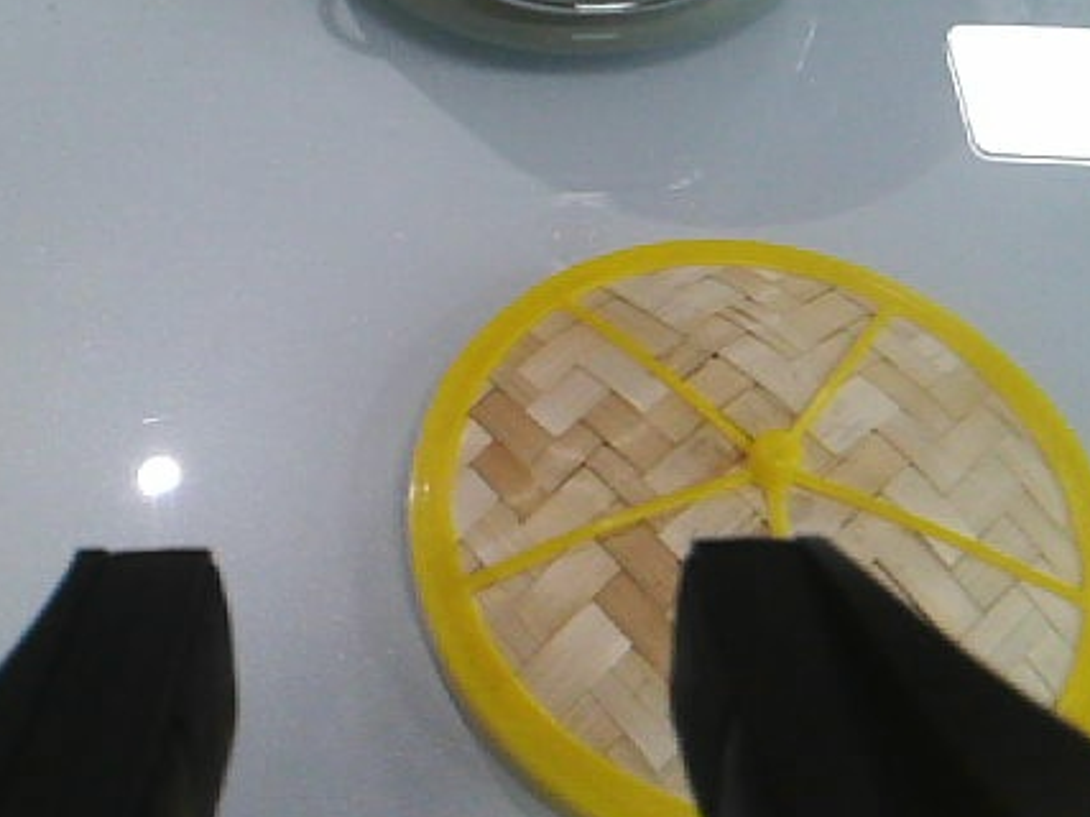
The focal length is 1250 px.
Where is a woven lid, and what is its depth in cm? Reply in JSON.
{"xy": [680, 391], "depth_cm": 40.8}
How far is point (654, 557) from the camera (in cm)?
37.5
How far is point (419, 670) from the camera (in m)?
0.39
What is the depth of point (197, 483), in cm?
42.9
